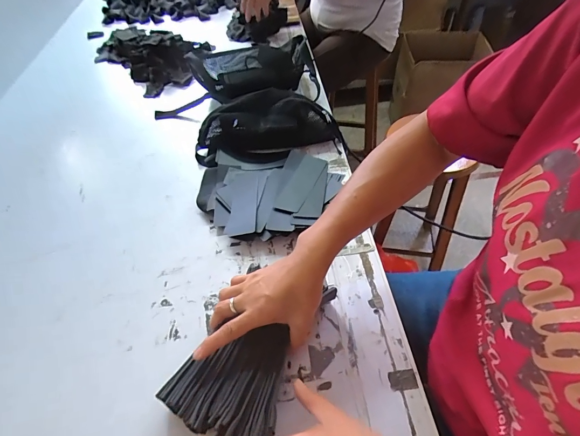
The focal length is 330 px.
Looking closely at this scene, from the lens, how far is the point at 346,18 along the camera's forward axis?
1.069 metres

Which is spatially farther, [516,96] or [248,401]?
[248,401]

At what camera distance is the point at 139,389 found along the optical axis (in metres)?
0.409

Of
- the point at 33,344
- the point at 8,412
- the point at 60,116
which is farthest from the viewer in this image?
the point at 60,116

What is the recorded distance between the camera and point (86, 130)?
94.3 cm

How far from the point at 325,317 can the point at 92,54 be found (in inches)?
42.69

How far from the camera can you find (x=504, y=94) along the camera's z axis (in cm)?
29.9

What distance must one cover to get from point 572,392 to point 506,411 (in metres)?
0.097

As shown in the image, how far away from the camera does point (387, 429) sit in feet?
1.209

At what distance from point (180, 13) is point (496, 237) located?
1.339 metres

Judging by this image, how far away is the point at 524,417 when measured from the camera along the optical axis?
25.2 centimetres

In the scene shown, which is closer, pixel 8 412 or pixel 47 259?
pixel 8 412

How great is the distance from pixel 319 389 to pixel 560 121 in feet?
1.171

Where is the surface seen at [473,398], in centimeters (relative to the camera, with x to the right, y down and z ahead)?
(18.3, 18.0, 33.4)

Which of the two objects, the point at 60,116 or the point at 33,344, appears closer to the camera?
the point at 33,344

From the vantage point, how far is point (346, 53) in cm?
99.5

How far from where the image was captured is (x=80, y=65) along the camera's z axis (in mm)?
975

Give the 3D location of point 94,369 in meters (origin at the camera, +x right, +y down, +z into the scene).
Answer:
(-0.249, 0.193, 0.425)

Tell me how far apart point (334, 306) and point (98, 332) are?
323 millimetres

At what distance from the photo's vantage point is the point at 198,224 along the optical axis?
57.9 cm

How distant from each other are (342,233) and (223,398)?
216 millimetres

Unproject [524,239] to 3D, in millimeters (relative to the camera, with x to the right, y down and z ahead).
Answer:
(180, 17, 256)

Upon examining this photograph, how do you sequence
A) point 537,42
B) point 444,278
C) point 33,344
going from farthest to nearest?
1. point 444,278
2. point 33,344
3. point 537,42
